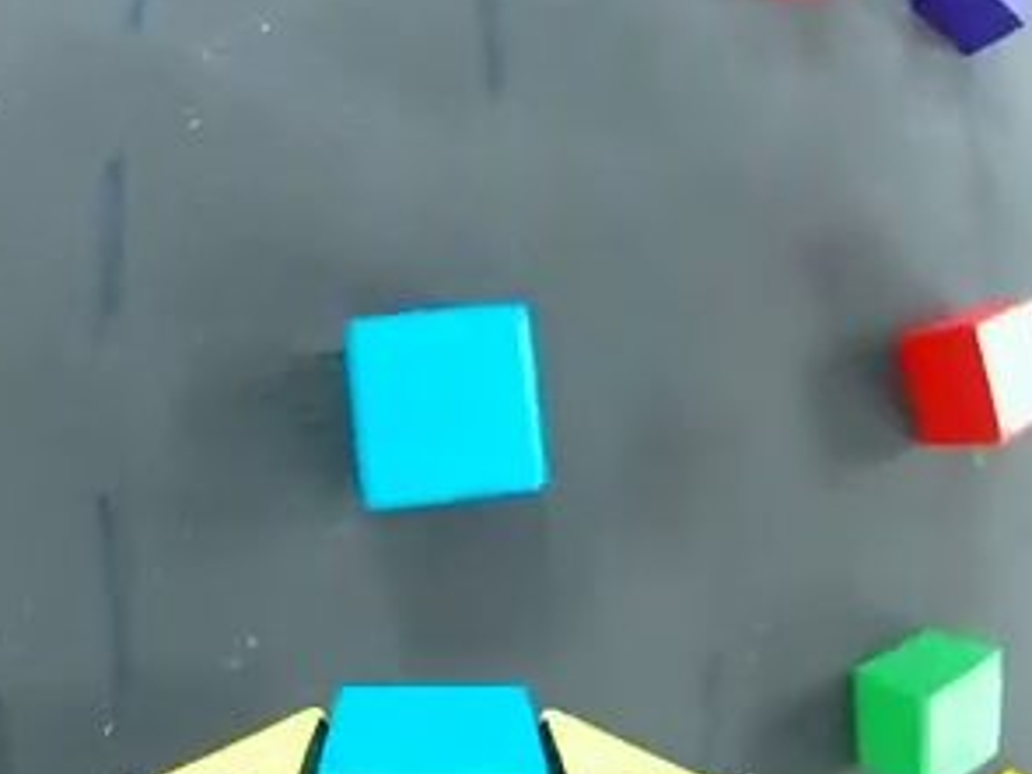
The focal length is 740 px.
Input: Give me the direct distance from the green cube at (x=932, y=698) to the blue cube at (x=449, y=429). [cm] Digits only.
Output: 12.7
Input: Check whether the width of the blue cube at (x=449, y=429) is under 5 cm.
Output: Yep.
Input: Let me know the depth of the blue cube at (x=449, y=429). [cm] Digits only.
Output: 11.8
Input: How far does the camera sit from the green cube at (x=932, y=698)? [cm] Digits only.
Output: 13.2
